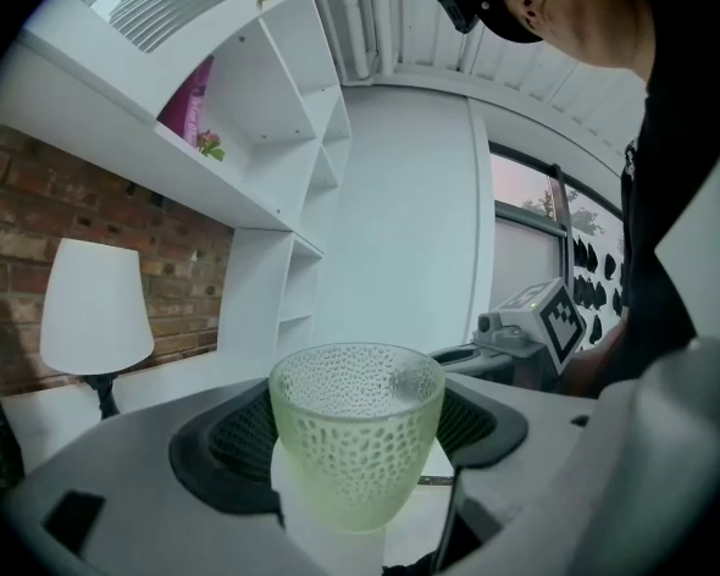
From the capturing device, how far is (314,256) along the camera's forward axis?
74.7 cm

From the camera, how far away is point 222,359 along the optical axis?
0.492 metres

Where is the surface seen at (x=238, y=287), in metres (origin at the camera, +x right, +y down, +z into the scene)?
(-0.368, -0.002, 0.495)

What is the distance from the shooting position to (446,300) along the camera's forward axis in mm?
864

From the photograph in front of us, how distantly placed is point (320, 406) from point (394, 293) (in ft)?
2.638

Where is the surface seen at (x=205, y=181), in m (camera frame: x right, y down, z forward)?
(-0.260, -0.184, 0.229)

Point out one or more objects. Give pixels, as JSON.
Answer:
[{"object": "pale green dimpled glass cup", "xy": [356, 432]}]

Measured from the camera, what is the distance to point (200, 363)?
1.423ft

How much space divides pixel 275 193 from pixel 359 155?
69.4cm

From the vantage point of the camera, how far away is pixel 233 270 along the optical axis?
501 millimetres

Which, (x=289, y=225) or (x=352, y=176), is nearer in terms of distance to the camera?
(x=289, y=225)

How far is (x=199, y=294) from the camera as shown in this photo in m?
0.491

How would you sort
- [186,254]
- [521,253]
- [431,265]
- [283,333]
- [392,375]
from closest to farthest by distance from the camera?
[392,375]
[186,254]
[283,333]
[431,265]
[521,253]

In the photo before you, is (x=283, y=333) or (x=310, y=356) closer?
(x=310, y=356)

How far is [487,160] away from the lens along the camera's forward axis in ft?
2.896

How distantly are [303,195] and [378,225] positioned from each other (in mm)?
483

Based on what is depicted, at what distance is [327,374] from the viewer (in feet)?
0.320

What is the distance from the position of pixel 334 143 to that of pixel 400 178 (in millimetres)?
389
